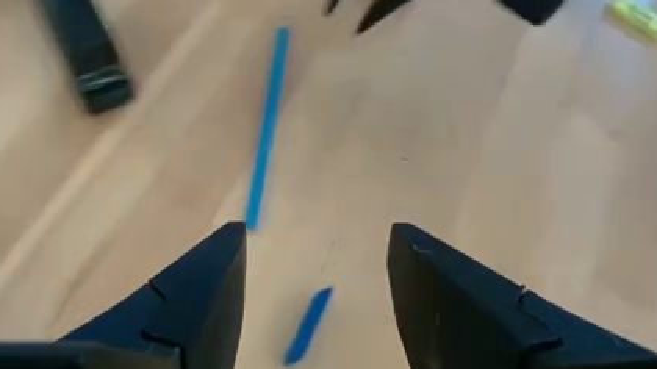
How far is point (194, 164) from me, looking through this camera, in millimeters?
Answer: about 328 mm
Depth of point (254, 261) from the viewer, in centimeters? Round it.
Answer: about 31 cm
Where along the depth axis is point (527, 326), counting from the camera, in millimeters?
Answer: about 66 mm
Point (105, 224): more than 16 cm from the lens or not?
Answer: yes
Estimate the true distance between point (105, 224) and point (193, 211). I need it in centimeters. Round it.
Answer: about 5 cm
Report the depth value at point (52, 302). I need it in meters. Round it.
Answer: about 0.28 m
